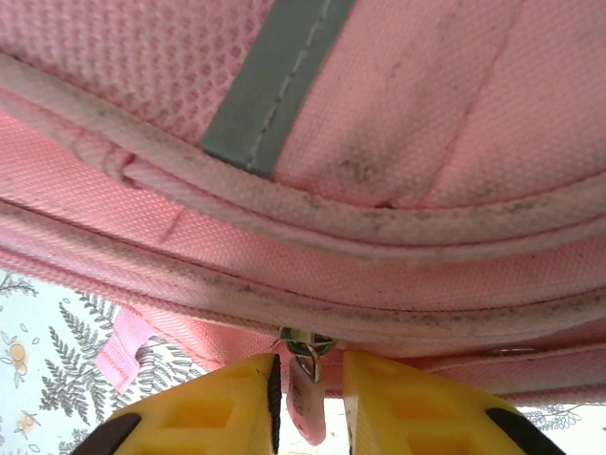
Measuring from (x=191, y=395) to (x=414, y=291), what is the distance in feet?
0.155

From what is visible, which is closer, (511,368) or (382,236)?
(382,236)

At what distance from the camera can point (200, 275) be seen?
0.074 meters

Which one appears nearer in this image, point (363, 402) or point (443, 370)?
point (363, 402)

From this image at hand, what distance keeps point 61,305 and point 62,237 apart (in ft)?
0.589

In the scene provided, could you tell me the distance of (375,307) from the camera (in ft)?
0.247

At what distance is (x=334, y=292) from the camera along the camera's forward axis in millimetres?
74

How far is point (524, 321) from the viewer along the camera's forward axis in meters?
0.070

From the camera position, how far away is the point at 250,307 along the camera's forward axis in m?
0.076

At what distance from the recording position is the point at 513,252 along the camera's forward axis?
0.200 feet

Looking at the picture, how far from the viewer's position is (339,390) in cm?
10.1

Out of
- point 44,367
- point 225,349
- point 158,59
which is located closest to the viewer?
point 158,59

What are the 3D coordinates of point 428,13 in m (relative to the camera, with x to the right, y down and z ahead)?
(0.018, -0.030, 0.052)

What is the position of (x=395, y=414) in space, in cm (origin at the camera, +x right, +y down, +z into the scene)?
(1.6, 3.3, 6.5)

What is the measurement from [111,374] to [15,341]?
0.258ft

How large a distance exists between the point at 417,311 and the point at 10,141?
7.9 cm

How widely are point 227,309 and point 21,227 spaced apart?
1.64 inches

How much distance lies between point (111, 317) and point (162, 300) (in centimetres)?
14.3

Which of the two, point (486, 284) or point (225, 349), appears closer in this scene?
point (486, 284)

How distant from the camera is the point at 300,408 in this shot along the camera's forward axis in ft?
0.314

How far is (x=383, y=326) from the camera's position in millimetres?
75

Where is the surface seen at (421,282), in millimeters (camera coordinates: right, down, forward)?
(22, 10, 70)

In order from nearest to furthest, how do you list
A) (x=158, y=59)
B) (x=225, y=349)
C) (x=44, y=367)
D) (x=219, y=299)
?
(x=158, y=59), (x=219, y=299), (x=225, y=349), (x=44, y=367)
